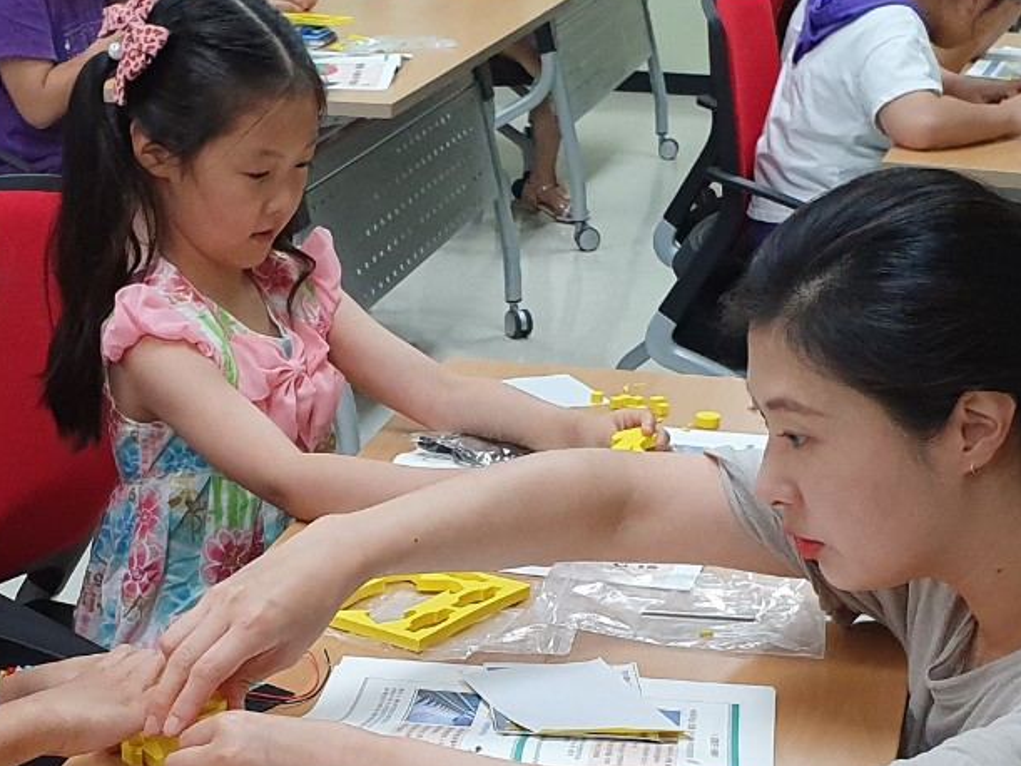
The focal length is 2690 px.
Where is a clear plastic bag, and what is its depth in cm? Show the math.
Position in the image: (667, 611)
Endpoints: (483, 634), (824, 614)
Apparent size = √((824 - 483)² + (634 - 614)²) = 342 px
True size ≈ 24.3 cm
Distance from the camera = focal length · true size / apparent size = 2690 · 24.3 / 342 = 191.1 cm
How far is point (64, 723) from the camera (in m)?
1.690
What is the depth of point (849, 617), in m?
1.871
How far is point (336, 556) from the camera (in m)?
1.791
